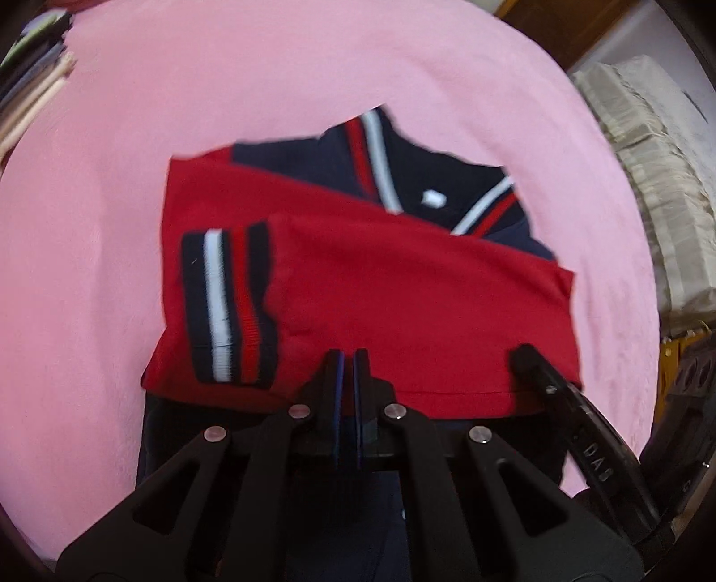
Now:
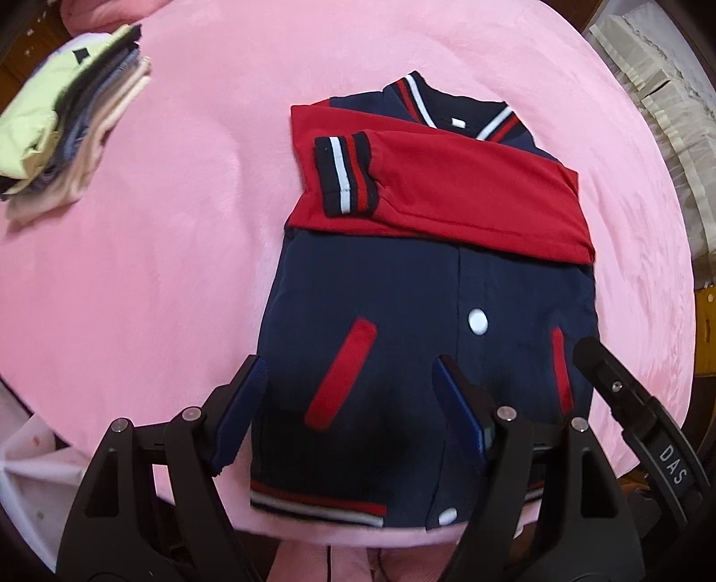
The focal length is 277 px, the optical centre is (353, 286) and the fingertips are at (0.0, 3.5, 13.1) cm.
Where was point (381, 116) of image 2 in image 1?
[307, 185]
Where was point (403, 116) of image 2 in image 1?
[345, 186]
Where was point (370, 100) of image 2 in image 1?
[297, 153]
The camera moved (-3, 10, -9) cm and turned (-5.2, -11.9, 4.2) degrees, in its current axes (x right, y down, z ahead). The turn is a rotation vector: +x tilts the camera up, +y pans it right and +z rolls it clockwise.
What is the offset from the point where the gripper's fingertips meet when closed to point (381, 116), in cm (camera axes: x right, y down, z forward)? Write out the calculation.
In image 1: (307, 185)
Lens distortion: too large to triangulate
Depth ~ 22.6 cm
Right of the camera ~ 2.6 cm
Down from the camera ~ -16.0 cm
Offset = (right, down, depth) - fingertips = (2.6, -16.0, 22.6) - (0.0, 3.5, 13.1) = (2.6, -19.5, 9.5) cm
Between the fingers? no
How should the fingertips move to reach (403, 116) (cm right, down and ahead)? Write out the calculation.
In image 1: (345, 186)
Lens distortion: too large to triangulate
Depth ~ 23.4 cm
Right of the camera ~ 5.0 cm
Down from the camera ~ -16.8 cm
Offset = (right, down, depth) - fingertips = (5.0, -16.8, 23.4) - (0.0, 3.5, 13.1) = (5.0, -20.3, 10.3) cm
Between the fingers? no
